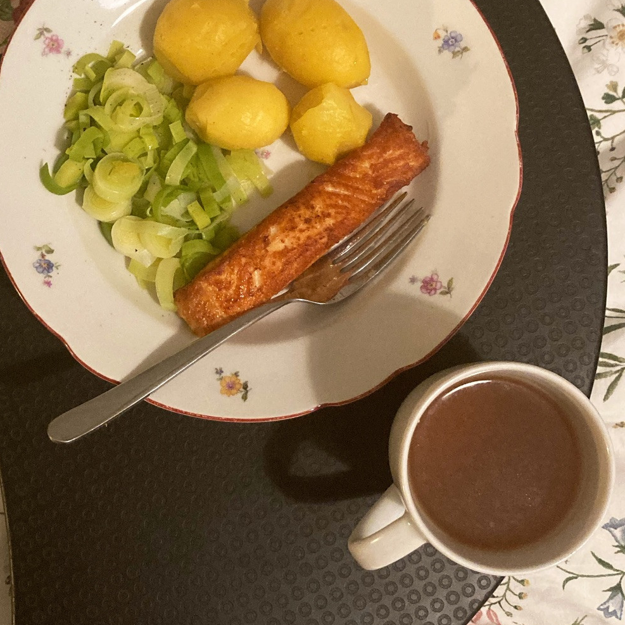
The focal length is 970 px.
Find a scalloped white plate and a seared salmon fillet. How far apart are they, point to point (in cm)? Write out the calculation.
Scalloped white plate: at (402, 81), depth: about 46.5 cm
Seared salmon fillet: at (302, 228), depth: about 44.1 cm
Offset across the image: about 8.6 cm
Depth offset = 46.5 - 44.1 = 2.4 cm
Straight-line distance = sqrt(offset across the image^2 + depth offset^2) = sqrt(8.6^2 + 2.4^2) = 8.9 cm
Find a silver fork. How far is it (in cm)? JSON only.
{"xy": [307, 286], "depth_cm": 44.3}
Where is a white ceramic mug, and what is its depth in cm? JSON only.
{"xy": [416, 529], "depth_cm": 38.9}
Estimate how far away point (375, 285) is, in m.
0.45
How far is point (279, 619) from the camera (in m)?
0.44
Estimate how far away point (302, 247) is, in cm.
44.2
